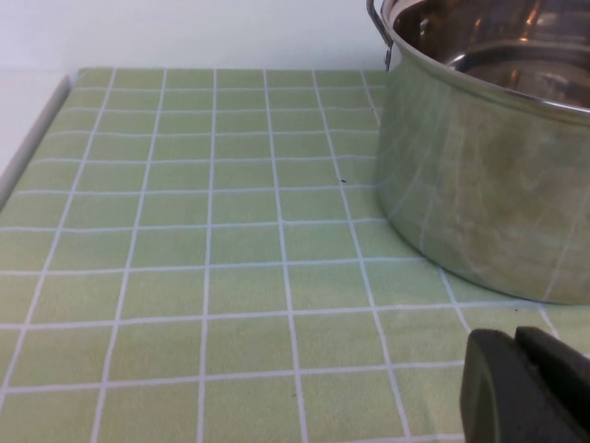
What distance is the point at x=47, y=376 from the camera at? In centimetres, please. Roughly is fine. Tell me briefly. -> Approximately 29 cm.
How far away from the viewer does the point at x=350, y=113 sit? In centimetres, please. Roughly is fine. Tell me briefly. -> 52 cm, roughly.
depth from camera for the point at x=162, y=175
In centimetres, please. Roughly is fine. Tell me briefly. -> About 43 cm.
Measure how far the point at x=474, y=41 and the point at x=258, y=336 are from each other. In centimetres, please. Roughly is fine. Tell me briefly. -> About 29 cm.
